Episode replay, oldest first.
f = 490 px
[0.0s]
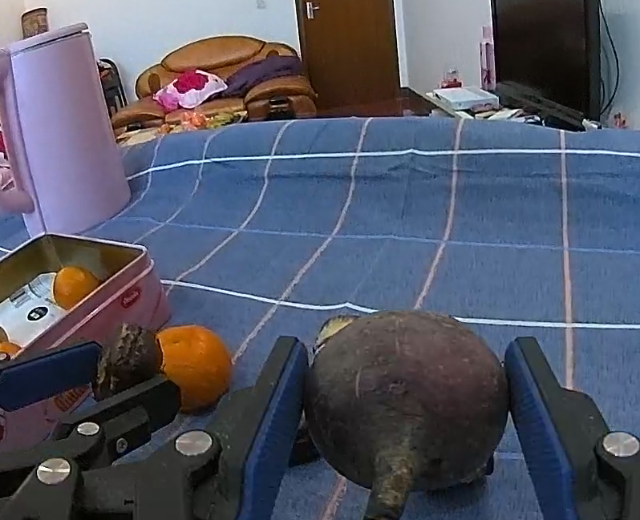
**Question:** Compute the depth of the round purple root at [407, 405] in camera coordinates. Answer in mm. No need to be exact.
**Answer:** It's 96 millimeters away.

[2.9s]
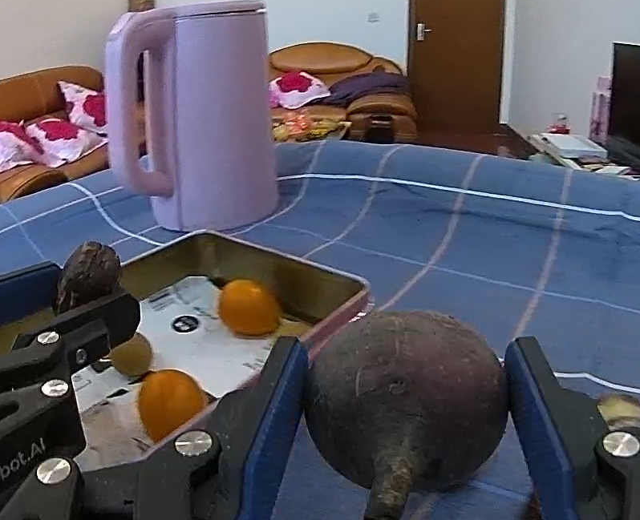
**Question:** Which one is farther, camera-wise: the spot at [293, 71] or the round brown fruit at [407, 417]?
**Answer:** That would be the spot at [293, 71].

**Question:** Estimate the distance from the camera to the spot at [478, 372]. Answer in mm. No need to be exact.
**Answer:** The camera is 101 millimeters from the spot at [478, 372].

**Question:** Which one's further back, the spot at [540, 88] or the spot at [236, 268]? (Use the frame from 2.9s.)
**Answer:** The spot at [540, 88] is the more distant one.

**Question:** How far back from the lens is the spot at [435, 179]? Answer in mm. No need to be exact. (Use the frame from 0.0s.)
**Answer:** The spot at [435, 179] sits about 384 millimeters away.

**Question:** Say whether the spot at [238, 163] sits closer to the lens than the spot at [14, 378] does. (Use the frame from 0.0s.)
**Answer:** No

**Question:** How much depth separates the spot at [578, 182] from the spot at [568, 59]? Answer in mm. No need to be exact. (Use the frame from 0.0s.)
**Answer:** I'd say 1067 millimeters.

